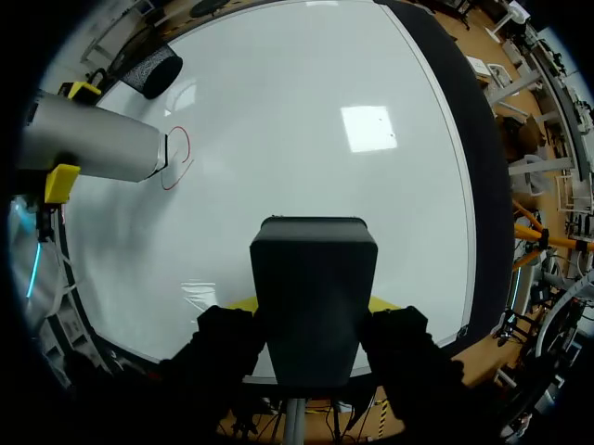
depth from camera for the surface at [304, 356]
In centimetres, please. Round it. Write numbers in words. Nine centimetres
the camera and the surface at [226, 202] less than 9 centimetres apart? No
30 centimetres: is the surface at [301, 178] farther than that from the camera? No
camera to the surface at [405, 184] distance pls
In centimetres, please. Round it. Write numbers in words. Eighteen centimetres
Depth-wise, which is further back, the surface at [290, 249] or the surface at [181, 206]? The surface at [181, 206]
